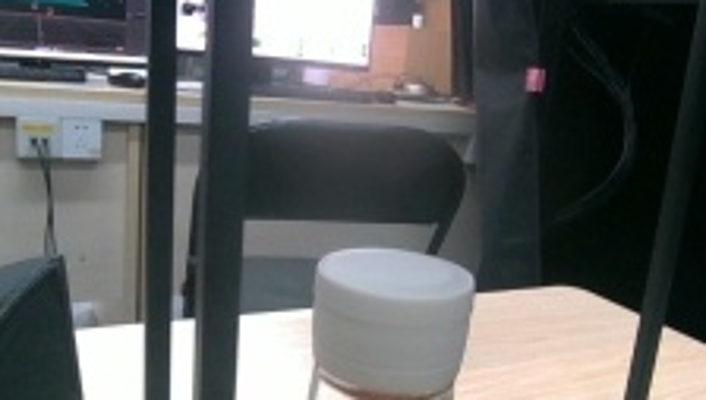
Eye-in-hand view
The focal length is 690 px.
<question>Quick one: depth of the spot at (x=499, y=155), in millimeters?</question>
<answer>1702</answer>
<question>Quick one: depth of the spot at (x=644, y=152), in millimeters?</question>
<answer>1631</answer>
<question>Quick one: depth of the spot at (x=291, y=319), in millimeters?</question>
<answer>640</answer>
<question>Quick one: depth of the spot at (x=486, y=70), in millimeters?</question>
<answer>1741</answer>
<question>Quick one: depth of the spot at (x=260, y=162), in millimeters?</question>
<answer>1115</answer>
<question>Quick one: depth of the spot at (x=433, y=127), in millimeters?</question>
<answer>1977</answer>
